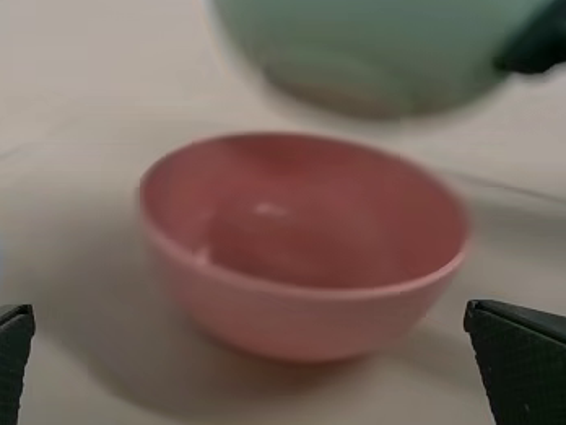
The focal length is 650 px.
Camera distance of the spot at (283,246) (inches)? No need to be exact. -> 12 inches
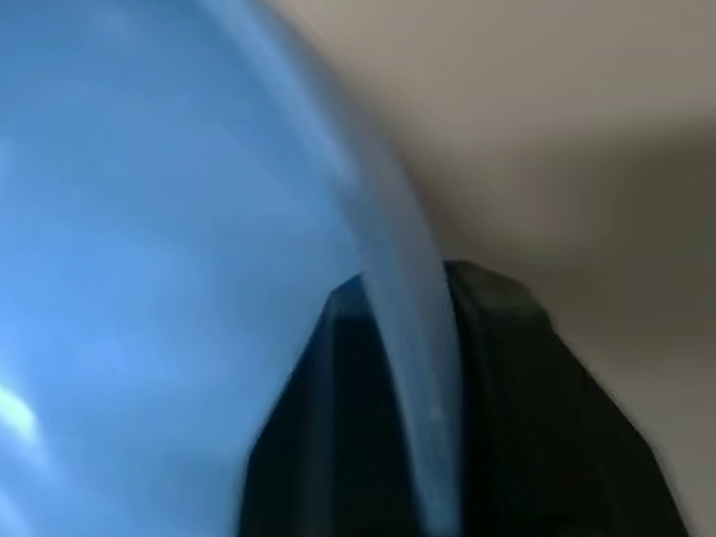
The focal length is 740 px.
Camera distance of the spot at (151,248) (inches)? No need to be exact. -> 5 inches
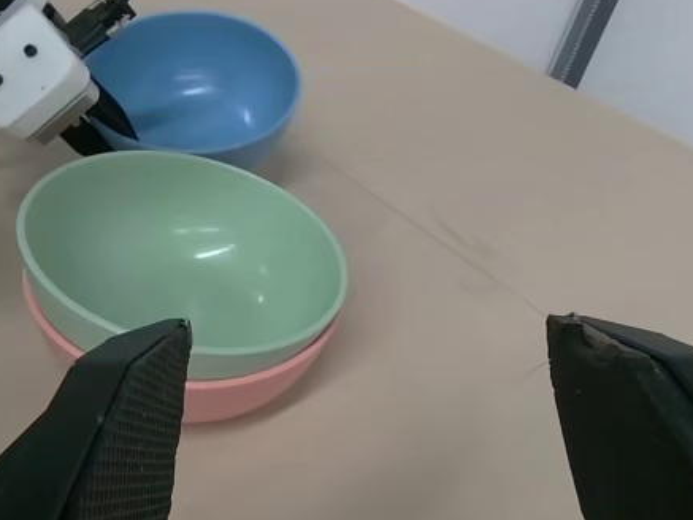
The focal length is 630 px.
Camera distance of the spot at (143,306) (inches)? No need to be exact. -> 11 inches
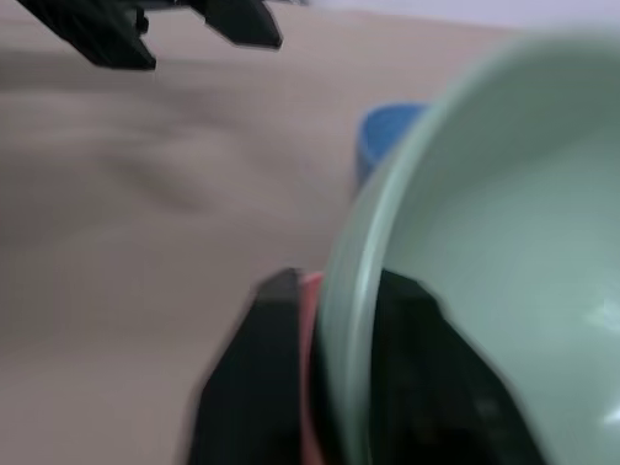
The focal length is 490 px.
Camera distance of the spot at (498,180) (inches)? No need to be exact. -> 5 inches
